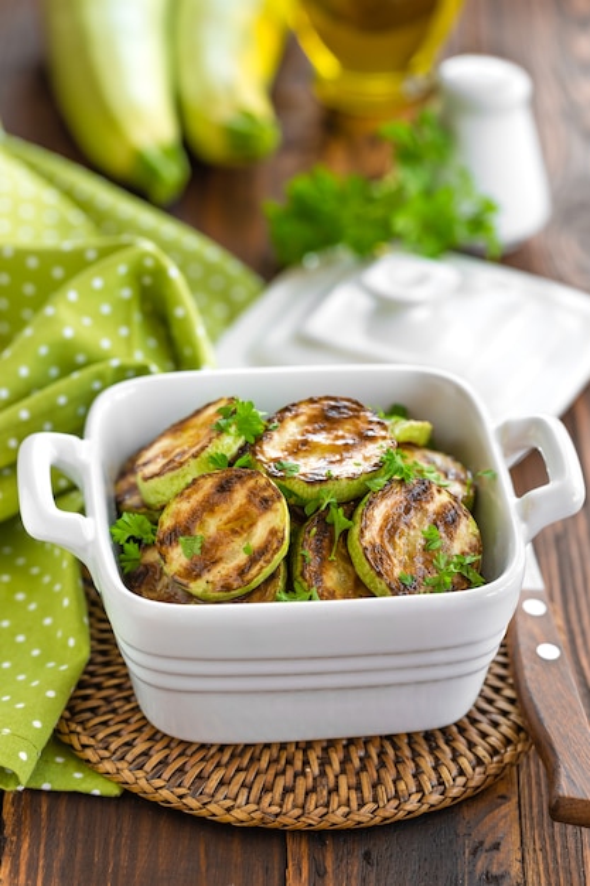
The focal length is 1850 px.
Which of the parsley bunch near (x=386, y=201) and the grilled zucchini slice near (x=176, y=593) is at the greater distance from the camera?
parsley bunch
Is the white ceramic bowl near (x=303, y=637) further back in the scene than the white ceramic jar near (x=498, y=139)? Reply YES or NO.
NO
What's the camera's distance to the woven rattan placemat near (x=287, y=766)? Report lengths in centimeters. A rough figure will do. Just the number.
60
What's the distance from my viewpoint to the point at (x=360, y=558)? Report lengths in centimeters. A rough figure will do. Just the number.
59
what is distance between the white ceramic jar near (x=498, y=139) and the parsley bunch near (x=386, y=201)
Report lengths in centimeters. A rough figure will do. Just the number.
7
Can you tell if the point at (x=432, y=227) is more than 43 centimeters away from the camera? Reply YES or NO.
YES
